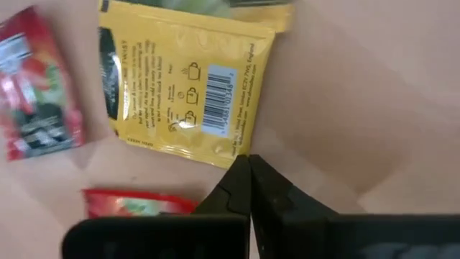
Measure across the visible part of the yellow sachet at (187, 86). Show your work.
Real size ≈ 7.3 cm
Opposite edges: (103, 74), (258, 97)
Size in pixels = √((258 − 103)² + (97 − 74)²) = 157 px
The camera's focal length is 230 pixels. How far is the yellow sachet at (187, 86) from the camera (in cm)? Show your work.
Distance = focal length × real size ÷ size in pixels = 230 × 7.3 ÷ 157 = 10.7 cm
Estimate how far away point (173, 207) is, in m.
0.121
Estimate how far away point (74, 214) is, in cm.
14.8
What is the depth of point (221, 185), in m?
0.075
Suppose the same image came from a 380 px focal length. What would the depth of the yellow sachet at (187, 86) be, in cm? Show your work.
Distance = focal length × real size ÷ size in pixels = 380 × 7.3 ÷ 157 = 17.7 cm
